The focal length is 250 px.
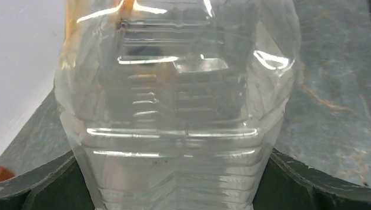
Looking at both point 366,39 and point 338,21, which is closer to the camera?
point 366,39

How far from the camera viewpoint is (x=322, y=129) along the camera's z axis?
1.211ft

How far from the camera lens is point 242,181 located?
0.094 metres

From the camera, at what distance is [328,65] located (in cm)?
44.2

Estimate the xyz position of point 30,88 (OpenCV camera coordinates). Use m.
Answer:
(-0.388, -0.040, 0.622)

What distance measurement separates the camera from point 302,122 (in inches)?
15.13

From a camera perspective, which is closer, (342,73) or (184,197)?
(184,197)

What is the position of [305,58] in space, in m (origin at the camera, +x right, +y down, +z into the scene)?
(0.217, -0.085, 0.469)

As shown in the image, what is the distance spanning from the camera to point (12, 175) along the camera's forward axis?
0.479m

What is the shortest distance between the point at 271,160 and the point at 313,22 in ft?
1.696

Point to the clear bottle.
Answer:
(172, 114)

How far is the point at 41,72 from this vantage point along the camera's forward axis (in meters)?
0.648

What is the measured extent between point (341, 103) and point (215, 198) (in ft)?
1.210

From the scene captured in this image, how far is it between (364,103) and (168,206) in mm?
389

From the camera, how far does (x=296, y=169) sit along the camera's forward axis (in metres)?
0.094

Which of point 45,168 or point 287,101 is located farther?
point 287,101

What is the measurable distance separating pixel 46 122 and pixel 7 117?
3.91 inches

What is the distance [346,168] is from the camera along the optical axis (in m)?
0.325
